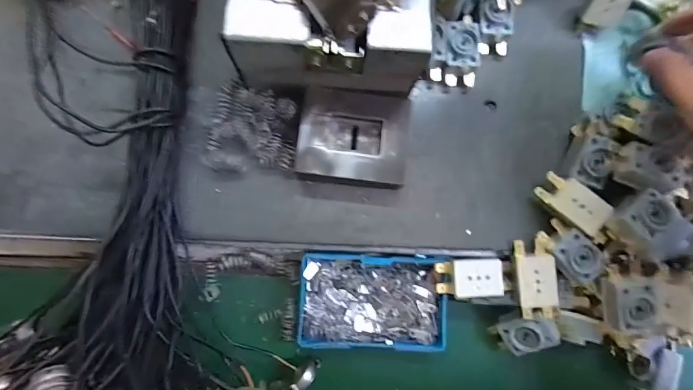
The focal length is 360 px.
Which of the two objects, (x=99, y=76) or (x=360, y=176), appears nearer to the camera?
(x=360, y=176)

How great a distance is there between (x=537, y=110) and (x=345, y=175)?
17.3cm

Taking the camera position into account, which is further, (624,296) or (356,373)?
(356,373)

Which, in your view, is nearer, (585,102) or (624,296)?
(624,296)

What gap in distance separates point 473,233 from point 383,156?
96 millimetres

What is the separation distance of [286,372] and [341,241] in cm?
11.6

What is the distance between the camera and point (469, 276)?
0.278 metres

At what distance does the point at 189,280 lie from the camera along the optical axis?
284 mm

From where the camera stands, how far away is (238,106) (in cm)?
28.4

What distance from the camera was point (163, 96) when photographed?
0.841 feet

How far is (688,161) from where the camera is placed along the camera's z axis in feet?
0.872

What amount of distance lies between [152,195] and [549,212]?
0.292 meters

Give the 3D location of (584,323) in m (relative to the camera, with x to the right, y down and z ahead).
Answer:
(0.189, 0.102, 0.289)

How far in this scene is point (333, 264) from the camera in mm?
294

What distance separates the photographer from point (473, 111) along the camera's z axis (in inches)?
11.93

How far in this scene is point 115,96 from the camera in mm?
296

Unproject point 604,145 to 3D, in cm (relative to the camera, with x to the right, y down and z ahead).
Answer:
(19.4, -3.7, 27.5)

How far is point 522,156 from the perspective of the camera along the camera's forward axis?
298 millimetres

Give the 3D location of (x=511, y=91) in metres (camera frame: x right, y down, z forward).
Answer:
(0.138, -0.086, 0.304)

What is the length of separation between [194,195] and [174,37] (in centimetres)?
11.7
